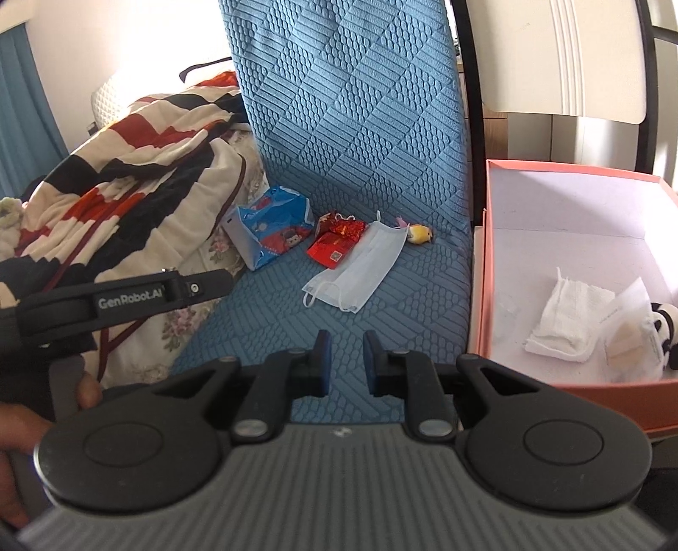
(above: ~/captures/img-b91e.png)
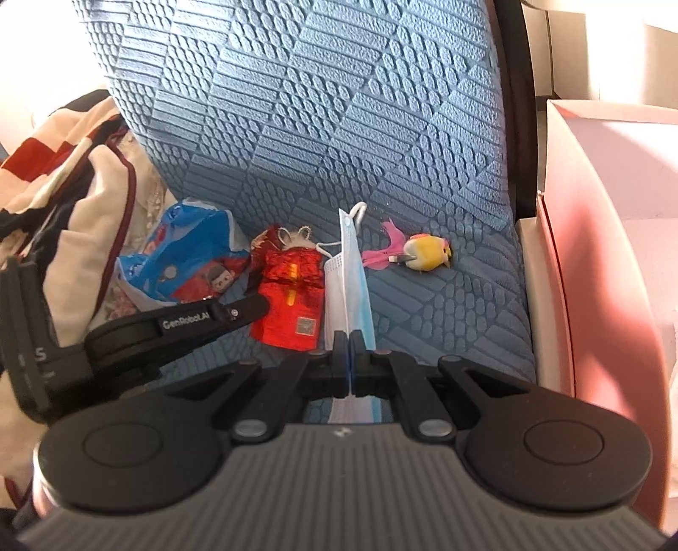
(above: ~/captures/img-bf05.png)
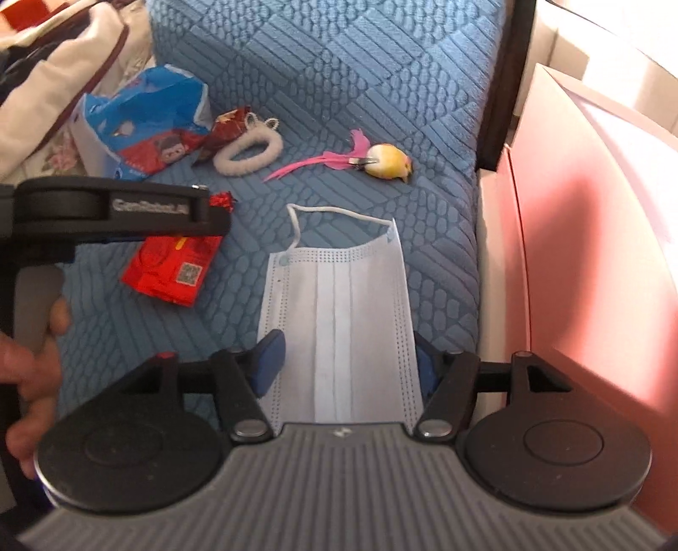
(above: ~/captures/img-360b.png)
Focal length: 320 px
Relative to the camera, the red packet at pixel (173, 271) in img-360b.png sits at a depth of 17 cm.
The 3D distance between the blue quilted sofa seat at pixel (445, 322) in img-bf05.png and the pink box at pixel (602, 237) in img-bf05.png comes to 12 cm.
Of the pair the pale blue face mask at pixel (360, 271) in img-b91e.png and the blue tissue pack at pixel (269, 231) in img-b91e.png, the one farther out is the blue tissue pack.
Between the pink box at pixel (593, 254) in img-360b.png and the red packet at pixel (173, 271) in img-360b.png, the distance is 22 cm.
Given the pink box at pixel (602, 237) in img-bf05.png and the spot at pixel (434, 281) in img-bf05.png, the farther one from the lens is the spot at pixel (434, 281) in img-bf05.png.
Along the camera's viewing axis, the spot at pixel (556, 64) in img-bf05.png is 74 cm out.
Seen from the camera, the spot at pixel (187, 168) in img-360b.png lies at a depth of 25 cm.
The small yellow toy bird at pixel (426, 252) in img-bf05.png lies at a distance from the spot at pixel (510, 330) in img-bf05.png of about 9 cm.
